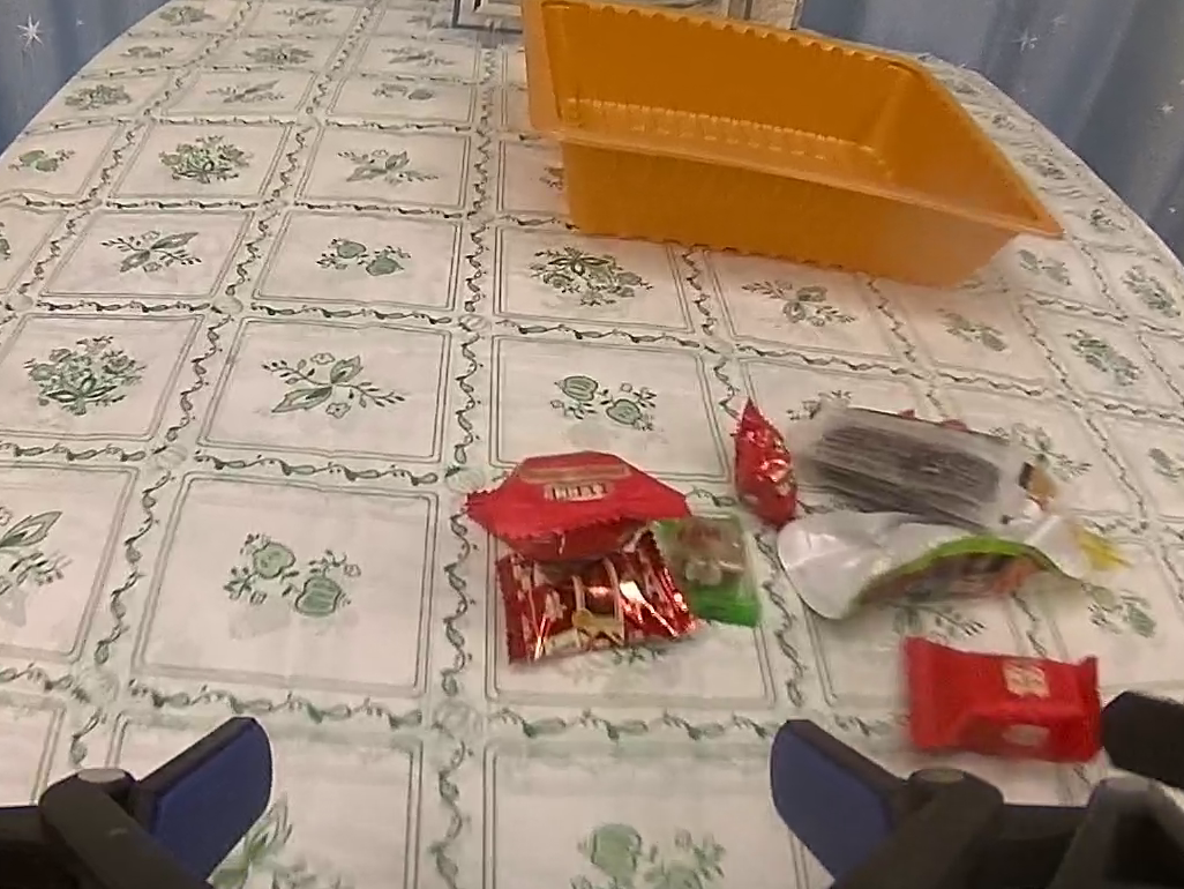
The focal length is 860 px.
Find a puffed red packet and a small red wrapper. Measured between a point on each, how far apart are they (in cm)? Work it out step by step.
Puffed red packet: pixel (579, 503), depth ≈ 22.5 cm
Small red wrapper: pixel (764, 476), depth ≈ 27.7 cm
Difference across the image ≈ 6.6 cm
Depth difference = 27.7 − 22.5 = 5.2 cm
Total distance = √(difference across the image² + depth difference²) = √(6.6² + 5.2²) = 8.4 cm
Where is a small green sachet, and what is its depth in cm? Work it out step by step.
Position in the image: (714, 567)
Edges: (697, 514), (716, 621)
Size in pixels = √((716 − 697)² + (621 − 514)²) = 109 px
Actual size ≈ 3.4 cm
Distance = focal length × actual size ÷ size in pixels = 860 × 3.4 ÷ 109 = 26.8 cm
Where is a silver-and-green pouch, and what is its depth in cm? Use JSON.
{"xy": [920, 567], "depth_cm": 24.5}
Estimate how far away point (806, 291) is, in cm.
39.0
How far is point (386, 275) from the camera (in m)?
0.357
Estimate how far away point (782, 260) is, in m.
0.404
